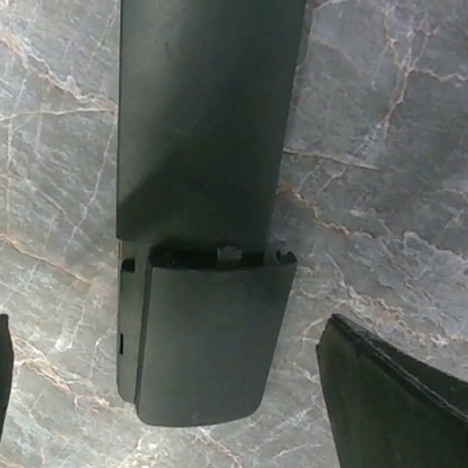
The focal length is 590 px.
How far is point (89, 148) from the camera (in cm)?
14.8
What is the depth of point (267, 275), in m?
0.146
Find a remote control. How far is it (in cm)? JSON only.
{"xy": [211, 98], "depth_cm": 12.6}
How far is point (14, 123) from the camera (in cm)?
14.7
